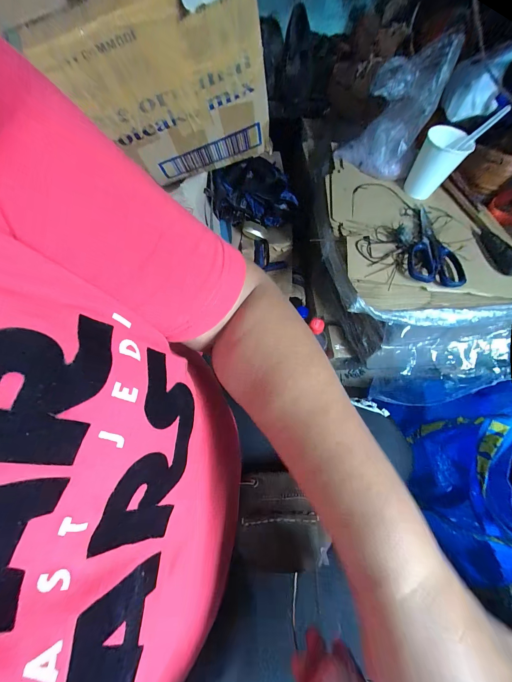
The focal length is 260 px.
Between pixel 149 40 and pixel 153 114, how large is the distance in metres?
0.071

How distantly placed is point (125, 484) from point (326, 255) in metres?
0.426

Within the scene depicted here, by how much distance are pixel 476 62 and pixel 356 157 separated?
0.796 ft

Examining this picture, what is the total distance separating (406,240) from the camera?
41.4cm

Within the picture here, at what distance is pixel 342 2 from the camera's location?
1.954 ft

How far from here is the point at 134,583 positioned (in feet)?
0.472

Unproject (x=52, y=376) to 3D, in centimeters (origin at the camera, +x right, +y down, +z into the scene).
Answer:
(-8.9, 1.5, 11.5)

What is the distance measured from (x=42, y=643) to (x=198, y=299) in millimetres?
173

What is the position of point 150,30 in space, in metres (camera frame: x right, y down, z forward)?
(-0.101, -0.300, 0.252)

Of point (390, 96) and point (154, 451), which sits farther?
point (390, 96)

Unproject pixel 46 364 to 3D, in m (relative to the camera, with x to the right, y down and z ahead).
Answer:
(-0.090, 0.010, 0.113)

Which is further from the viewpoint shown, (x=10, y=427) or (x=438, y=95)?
(x=438, y=95)

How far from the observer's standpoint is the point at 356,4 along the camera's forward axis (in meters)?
0.618

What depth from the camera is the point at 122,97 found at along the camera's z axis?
30.1 cm

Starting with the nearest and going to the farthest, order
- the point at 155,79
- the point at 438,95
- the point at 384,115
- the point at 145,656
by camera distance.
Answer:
the point at 145,656 < the point at 155,79 < the point at 438,95 < the point at 384,115

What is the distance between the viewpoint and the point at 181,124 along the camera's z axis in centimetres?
34.4

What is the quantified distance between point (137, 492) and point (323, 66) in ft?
2.666

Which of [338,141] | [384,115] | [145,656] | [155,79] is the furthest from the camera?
[338,141]

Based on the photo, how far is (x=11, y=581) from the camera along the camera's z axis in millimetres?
107

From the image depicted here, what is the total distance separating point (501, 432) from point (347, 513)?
36.3 cm

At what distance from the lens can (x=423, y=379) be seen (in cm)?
50.2

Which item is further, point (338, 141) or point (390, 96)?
point (338, 141)

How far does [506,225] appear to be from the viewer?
1.483 ft
